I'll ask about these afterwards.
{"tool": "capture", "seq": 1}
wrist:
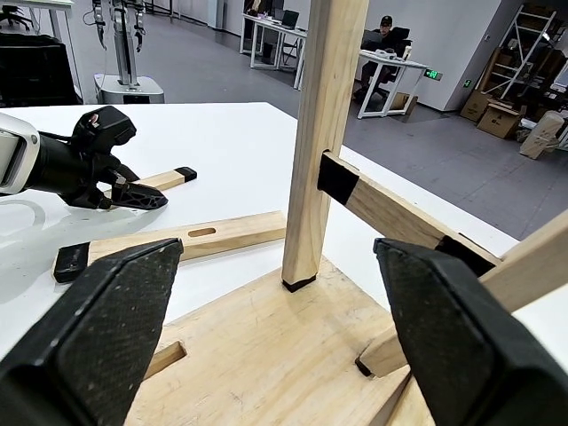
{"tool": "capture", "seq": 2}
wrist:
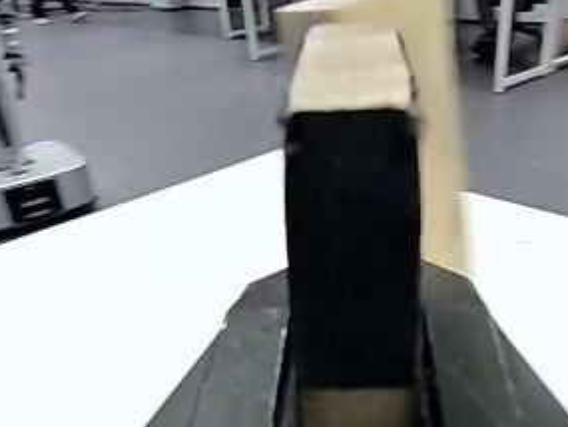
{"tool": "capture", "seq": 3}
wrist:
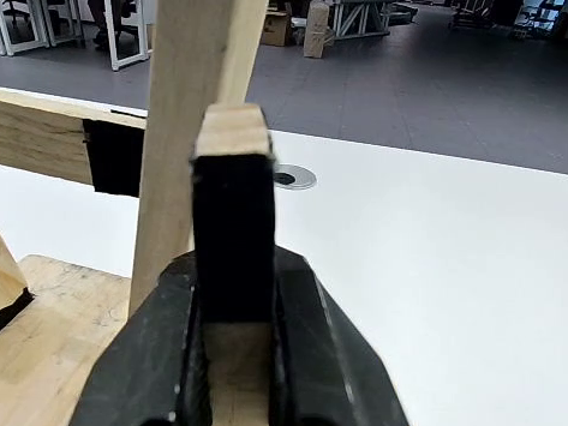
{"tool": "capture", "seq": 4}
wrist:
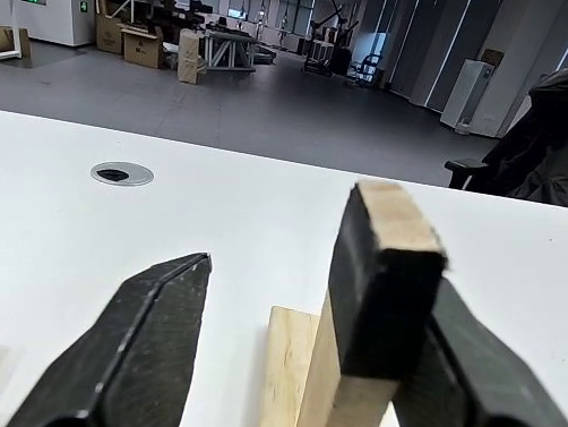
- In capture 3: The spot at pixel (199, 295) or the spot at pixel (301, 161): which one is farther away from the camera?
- The spot at pixel (301, 161)
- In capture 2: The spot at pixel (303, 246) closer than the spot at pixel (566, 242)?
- Yes
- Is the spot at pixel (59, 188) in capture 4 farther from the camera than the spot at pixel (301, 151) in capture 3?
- No
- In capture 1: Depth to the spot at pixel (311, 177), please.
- About 20.8 cm
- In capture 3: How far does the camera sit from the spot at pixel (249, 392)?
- About 7.3 cm
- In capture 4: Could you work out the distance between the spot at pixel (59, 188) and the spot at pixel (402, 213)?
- About 31.6 cm
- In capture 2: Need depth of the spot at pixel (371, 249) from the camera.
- About 6.1 cm
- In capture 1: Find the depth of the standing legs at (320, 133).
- About 19.2 cm
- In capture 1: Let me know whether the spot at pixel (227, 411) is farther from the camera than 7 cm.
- Yes
